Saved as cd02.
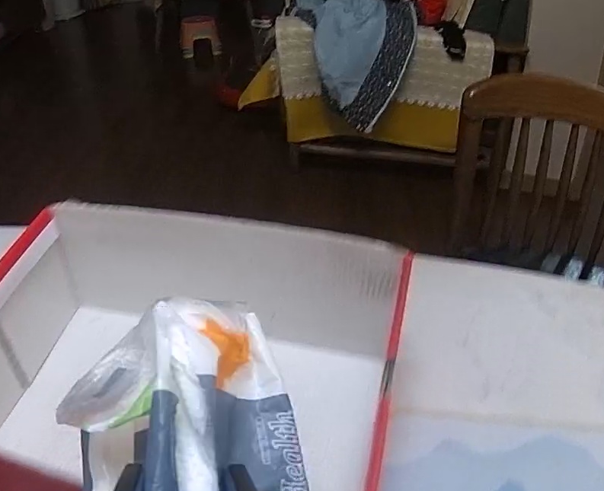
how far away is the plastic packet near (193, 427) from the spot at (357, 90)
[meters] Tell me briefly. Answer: Roughly 1.69 meters.
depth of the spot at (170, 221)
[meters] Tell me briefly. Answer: Roughly 0.41 meters.
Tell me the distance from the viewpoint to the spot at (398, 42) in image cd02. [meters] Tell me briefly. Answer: Estimated at 1.67 meters.
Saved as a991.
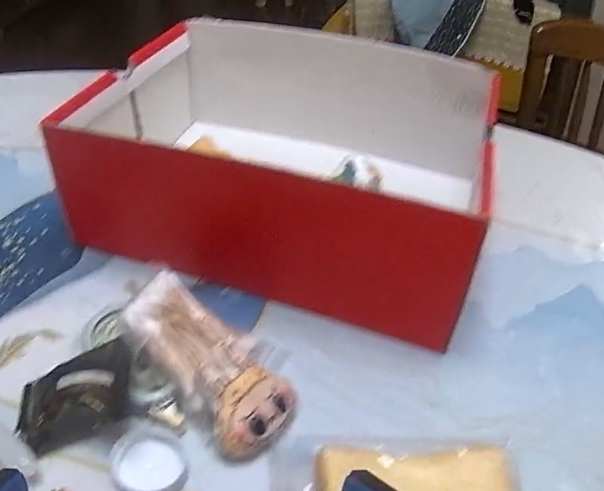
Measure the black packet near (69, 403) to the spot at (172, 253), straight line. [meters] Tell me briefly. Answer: Straight line: 0.14 meters.
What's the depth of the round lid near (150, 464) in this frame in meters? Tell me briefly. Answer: Somewhere near 0.28 meters.
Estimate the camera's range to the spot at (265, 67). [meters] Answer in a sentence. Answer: The camera is 0.50 meters from the spot at (265, 67).
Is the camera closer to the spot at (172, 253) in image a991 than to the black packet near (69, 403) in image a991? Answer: no
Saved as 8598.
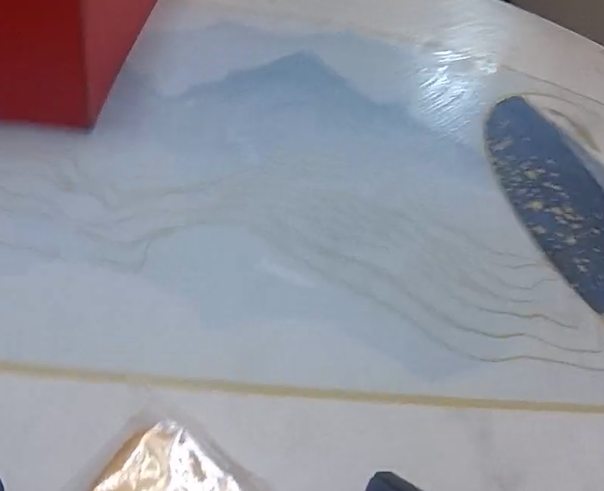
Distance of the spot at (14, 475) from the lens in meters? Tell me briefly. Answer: Looks like 0.15 meters.
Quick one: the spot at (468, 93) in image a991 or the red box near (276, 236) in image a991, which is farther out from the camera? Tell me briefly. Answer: Looks like the spot at (468, 93) in image a991.
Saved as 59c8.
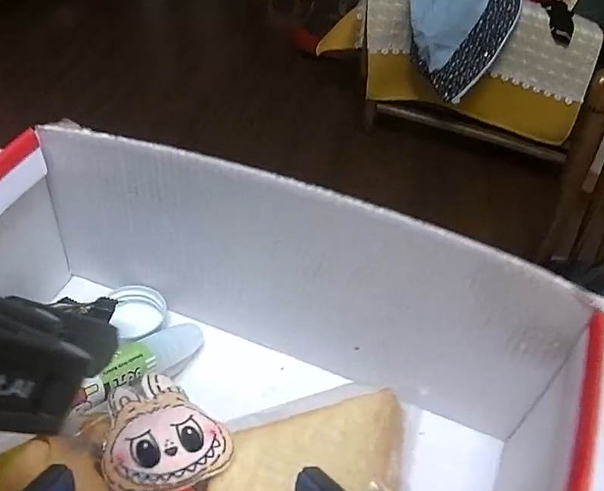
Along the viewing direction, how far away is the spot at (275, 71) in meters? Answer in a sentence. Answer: The camera is 2.22 meters from the spot at (275, 71).
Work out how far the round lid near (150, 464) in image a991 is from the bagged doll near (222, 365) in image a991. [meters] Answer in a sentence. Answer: The distance is about 0.07 meters.
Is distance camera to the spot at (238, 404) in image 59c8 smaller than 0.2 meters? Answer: no
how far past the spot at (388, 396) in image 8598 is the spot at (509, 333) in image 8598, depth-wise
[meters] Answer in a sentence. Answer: My estimate is 0.04 meters.
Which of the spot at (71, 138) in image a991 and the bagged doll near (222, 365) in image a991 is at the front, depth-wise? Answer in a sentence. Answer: The bagged doll near (222, 365) in image a991 is closer to the camera.
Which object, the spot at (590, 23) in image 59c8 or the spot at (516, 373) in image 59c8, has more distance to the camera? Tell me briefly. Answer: Probably the spot at (590, 23) in image 59c8.
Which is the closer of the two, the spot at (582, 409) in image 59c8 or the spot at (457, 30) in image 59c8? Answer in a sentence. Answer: The spot at (582, 409) in image 59c8 is nearer.
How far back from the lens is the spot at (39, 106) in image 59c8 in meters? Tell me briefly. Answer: 1.96 meters.
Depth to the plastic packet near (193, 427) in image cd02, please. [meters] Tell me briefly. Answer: Roughly 0.13 meters from the viewpoint.
